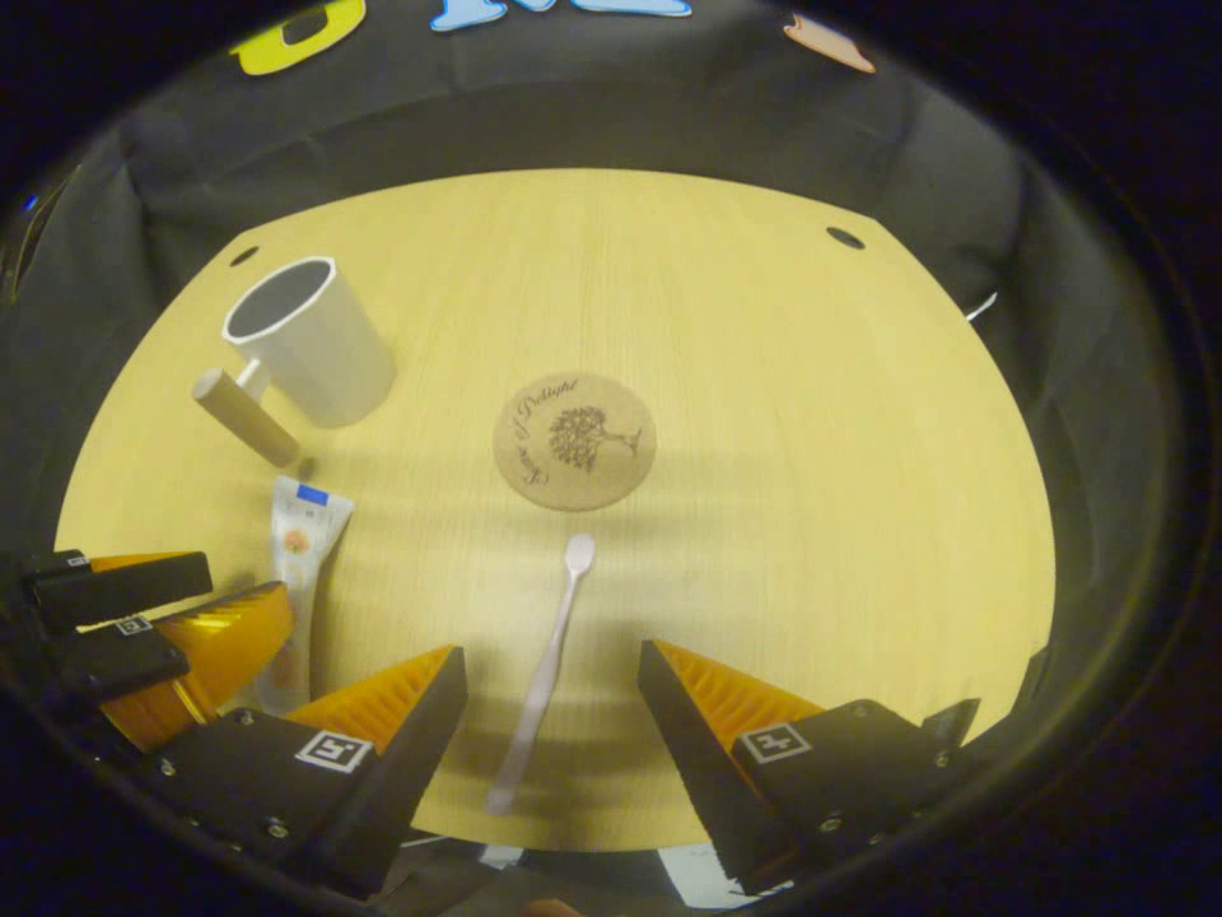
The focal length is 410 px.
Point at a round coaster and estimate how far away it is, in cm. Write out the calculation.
Location: (575, 431)
Opposite edges: (494, 441), (656, 441)
Apparent size = 656 - 494 = 162 px
True size ≈ 8.0 cm
Depth = focal length × true size / apparent size = 410 × 8.0 / 162 = 20.2 cm
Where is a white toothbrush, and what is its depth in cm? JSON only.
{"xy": [581, 545], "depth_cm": 17.8}
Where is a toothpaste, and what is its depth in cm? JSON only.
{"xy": [309, 511], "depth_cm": 17.7}
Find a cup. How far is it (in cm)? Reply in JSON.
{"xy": [298, 329], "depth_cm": 14.5}
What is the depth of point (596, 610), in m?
0.166
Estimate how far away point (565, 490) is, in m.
0.188
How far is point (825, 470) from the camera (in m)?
0.186
